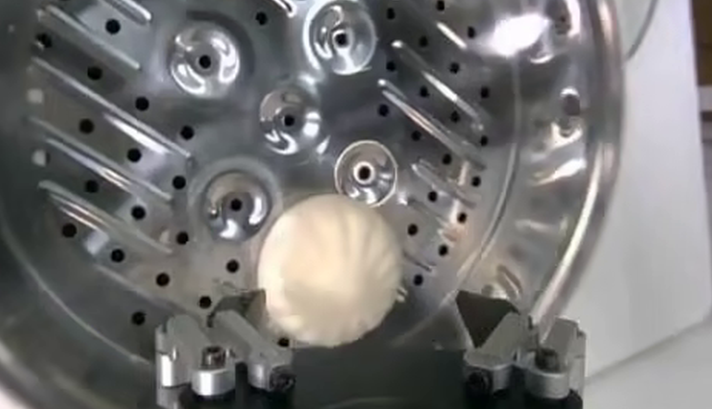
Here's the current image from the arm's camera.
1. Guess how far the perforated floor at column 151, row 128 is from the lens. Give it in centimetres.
Looking through the camera, the perforated floor at column 151, row 128 is about 24.0 cm away.
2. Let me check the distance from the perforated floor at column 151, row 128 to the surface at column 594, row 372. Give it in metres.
Taking depth into account, the perforated floor at column 151, row 128 and the surface at column 594, row 372 are 0.535 m apart.
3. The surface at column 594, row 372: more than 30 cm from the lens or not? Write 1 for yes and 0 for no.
1
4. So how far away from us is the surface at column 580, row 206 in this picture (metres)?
From the viewpoint of this photo, the surface at column 580, row 206 is 0.257 m away.
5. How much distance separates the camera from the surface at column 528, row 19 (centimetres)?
The depth of the surface at column 528, row 19 is 27.9 cm.
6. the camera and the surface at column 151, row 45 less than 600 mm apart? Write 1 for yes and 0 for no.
1
